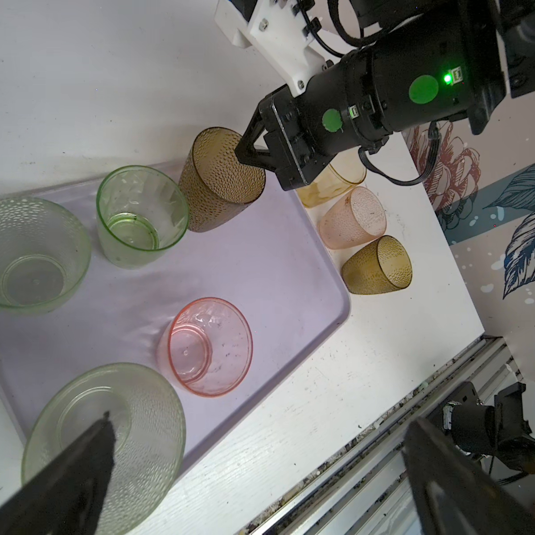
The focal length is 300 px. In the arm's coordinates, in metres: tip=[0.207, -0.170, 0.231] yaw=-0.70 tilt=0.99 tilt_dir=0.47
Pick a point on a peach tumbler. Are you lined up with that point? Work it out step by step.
Peach tumbler: pixel (353, 217)
Where the gripper would land if lowered straight down: (161, 419)
Gap right in the picture: about 0.232 m
Gap up in the picture: about 0.217 m
Picture right, in the arm's axes = (cos(yaw), sin(yaw)) = (cos(-0.70), sin(-0.70)) = (0.765, -0.644)
Picture up, in the arm's axes = (-sin(yaw), cos(yaw)) = (0.644, 0.765)
Move = gap right * picture right + gap up * picture up = 0.232 * (0.765, -0.644) + 0.217 * (0.644, 0.765) = (0.317, 0.017) m
Target = tip + move = (0.207, -0.170) + (0.317, 0.017) = (0.524, -0.153) m
Length of the move = sqrt(0.317^2 + 0.017^2) = 0.317 m
Lined up (within 0.02 m)? 0.317 >= 0.02, so no
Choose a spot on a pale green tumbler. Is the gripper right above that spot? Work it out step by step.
Pale green tumbler: pixel (147, 417)
Where the gripper would land if lowered straight down: (161, 419)
Gap right in the picture: about -0.008 m
Gap up in the picture: about 0.002 m
Picture right, in the arm's axes = (cos(yaw), sin(yaw)) = (cos(-0.70), sin(-0.70)) = (0.765, -0.644)
Picture up, in the arm's axes = (-sin(yaw), cos(yaw)) = (0.644, 0.765)
Move = gap right * picture right + gap up * picture up = -0.008 * (0.765, -0.644) + 0.002 * (0.644, 0.765) = (-0.005, 0.007) m
Target = tip + move = (0.207, -0.170) + (-0.005, 0.007) = (0.202, -0.163) m
Length of the move = sqrt((-0.005)^2 + 0.007^2) = 0.009 m
Lined up (within 0.02 m)? 0.009 < 0.02, so yes
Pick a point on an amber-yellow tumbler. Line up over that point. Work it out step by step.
Amber-yellow tumbler: pixel (323, 192)
Where the gripper would land if lowered straight down: (161, 419)
Gap right in the picture: about 0.206 m
Gap up in the picture: about 0.261 m
Picture right, in the arm's axes = (cos(yaw), sin(yaw)) = (cos(-0.70), sin(-0.70)) = (0.765, -0.644)
Picture up, in the arm's axes = (-sin(yaw), cos(yaw)) = (0.644, 0.765)
Move = gap right * picture right + gap up * picture up = 0.206 * (0.765, -0.644) + 0.261 * (0.644, 0.765) = (0.326, 0.067) m
Target = tip + move = (0.207, -0.170) + (0.326, 0.067) = (0.533, -0.103) m
Length of the move = sqrt(0.326^2 + 0.067^2) = 0.333 m
Lined up already (within 0.02 m)? 0.333 >= 0.02, so no
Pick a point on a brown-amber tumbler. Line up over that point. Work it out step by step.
Brown-amber tumbler: pixel (379, 266)
Where the gripper would land if lowered straight down: (161, 419)
Gap right in the picture: about 0.269 m
Gap up in the picture: about 0.160 m
Picture right, in the arm's axes = (cos(yaw), sin(yaw)) = (cos(-0.70), sin(-0.70)) = (0.765, -0.644)
Picture up, in the arm's axes = (-sin(yaw), cos(yaw)) = (0.644, 0.765)
Move = gap right * picture right + gap up * picture up = 0.269 * (0.765, -0.644) + 0.160 * (0.644, 0.765) = (0.309, -0.051) m
Target = tip + move = (0.207, -0.170) + (0.309, -0.051) = (0.516, -0.221) m
Length of the move = sqrt(0.309^2 + (-0.051)^2) = 0.313 m
Lined up already (within 0.02 m)? 0.313 >= 0.02, so no
